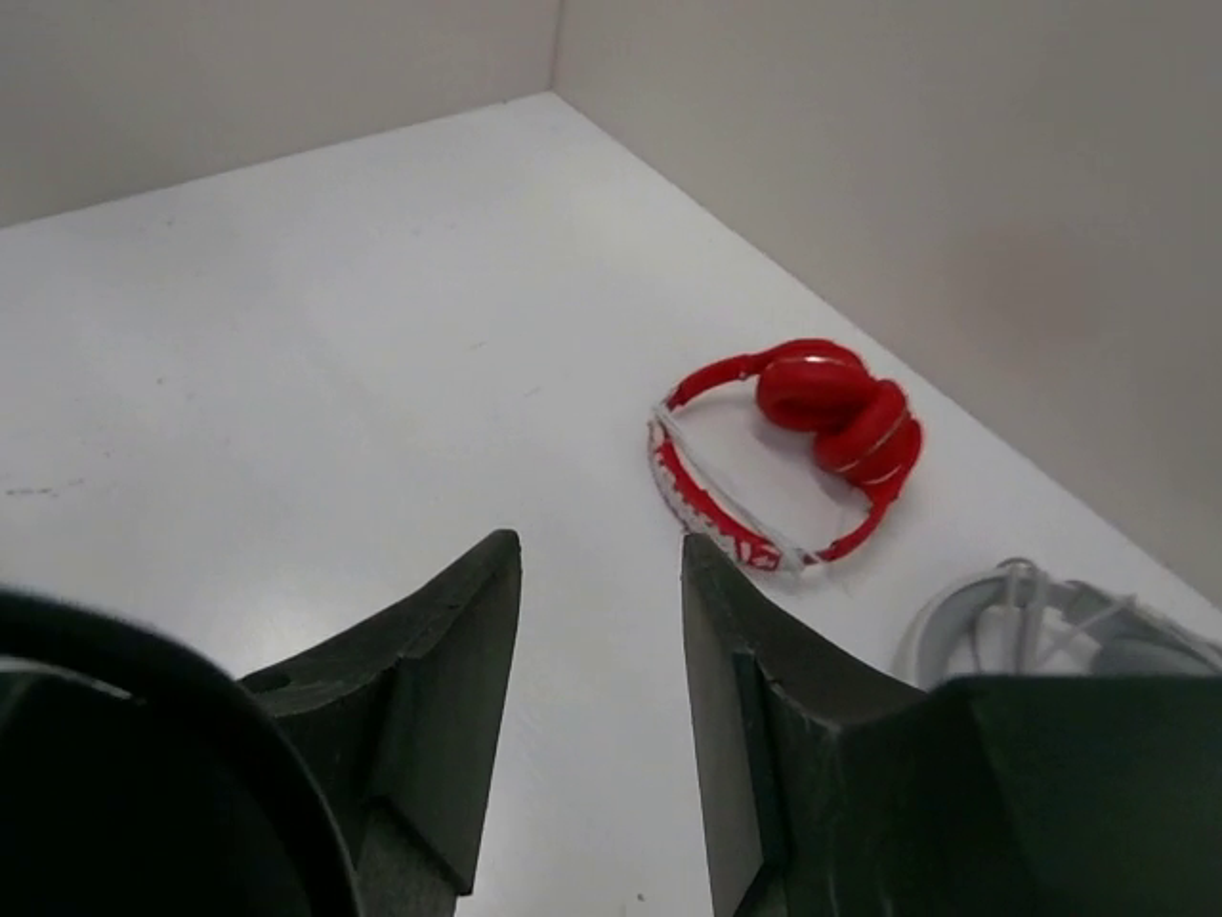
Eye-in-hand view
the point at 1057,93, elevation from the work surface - 25.1 centimeters
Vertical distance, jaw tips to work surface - 31.2 centimeters
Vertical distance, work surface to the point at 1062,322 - 11.8 centimeters
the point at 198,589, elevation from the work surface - 0.0 centimeters
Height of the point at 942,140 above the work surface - 18.5 centimeters
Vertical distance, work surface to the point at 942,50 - 23.9 centimeters
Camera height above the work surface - 44.0 centimeters
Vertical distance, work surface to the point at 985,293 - 10.0 centimeters
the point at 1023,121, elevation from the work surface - 22.5 centimeters
